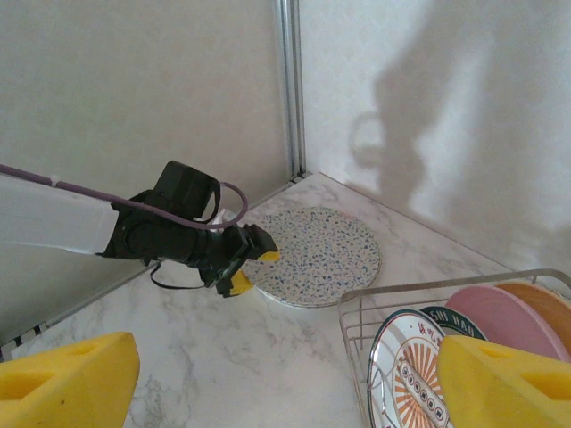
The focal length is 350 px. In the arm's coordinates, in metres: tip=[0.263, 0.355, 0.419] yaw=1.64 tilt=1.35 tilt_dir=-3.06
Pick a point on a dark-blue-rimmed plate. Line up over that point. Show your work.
Dark-blue-rimmed plate: pixel (453, 319)
Where the gripper would land: below the image
Error right in the image: about 0.155 m
Error up in the image: about 0.173 m
Image right, in the arm's axes = (cos(yaw), sin(yaw)) = (cos(1.64), sin(1.64)) = (-0.069, 0.998)
Image up, in the arm's axes = (-sin(yaw), cos(yaw)) = (-0.998, -0.069)
Move = error right * image right + error up * image up = 0.155 * (-0.069, 0.998) + 0.173 * (-0.998, -0.069) = (-0.183, 0.143) m
Goal = tip + move = (0.263, 0.355) + (-0.183, 0.143) = (0.080, 0.498) m
Distance to move = sqrt((-0.183)^2 + 0.143^2) = 0.232 m
Lined up before the move (within 0.02 m)? 0.232 >= 0.02, so no
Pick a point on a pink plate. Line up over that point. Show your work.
Pink plate: pixel (496, 308)
Where the gripper would land: below the image
Error right in the image: about 0.194 m
Error up in the image: about 0.172 m
Image right, in the arm's axes = (cos(yaw), sin(yaw)) = (cos(1.64), sin(1.64)) = (-0.069, 0.998)
Image up, in the arm's axes = (-sin(yaw), cos(yaw)) = (-0.998, -0.069)
Move = error right * image right + error up * image up = 0.194 * (-0.069, 0.998) + 0.172 * (-0.998, -0.069) = (-0.185, 0.182) m
Goal = tip + move = (0.263, 0.355) + (-0.185, 0.182) = (0.078, 0.537) m
Distance to move = sqrt((-0.185)^2 + 0.182^2) = 0.260 m
Lined up before the move (within 0.02 m)? 0.260 >= 0.02, so no
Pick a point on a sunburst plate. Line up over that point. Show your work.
Sunburst plate: pixel (412, 374)
Where the gripper would land: below the image
Error right in the image: about 0.117 m
Error up in the image: about 0.149 m
Image right, in the arm's axes = (cos(yaw), sin(yaw)) = (cos(1.64), sin(1.64)) = (-0.069, 0.998)
Image up, in the arm's axes = (-sin(yaw), cos(yaw)) = (-0.998, -0.069)
Move = error right * image right + error up * image up = 0.117 * (-0.069, 0.998) + 0.149 * (-0.998, -0.069) = (-0.157, 0.106) m
Goal = tip + move = (0.263, 0.355) + (-0.157, 0.106) = (0.106, 0.461) m
Distance to move = sqrt((-0.157)^2 + 0.106^2) = 0.189 m
Lined up before the move (within 0.02 m)? 0.189 >= 0.02, so no
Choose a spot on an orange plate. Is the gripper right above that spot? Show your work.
Orange plate: pixel (546, 299)
Where the gripper would land: below the image
Error right in the image: about 0.235 m
Error up in the image: about 0.168 m
Image right, in the arm's axes = (cos(yaw), sin(yaw)) = (cos(1.64), sin(1.64)) = (-0.069, 0.998)
Image up, in the arm's axes = (-sin(yaw), cos(yaw)) = (-0.998, -0.069)
Move = error right * image right + error up * image up = 0.235 * (-0.069, 0.998) + 0.168 * (-0.998, -0.069) = (-0.184, 0.223) m
Goal = tip + move = (0.263, 0.355) + (-0.184, 0.223) = (0.079, 0.578) m
Distance to move = sqrt((-0.184)^2 + 0.223^2) = 0.289 m
Lined up (within 0.02 m)? 0.289 >= 0.02, so no
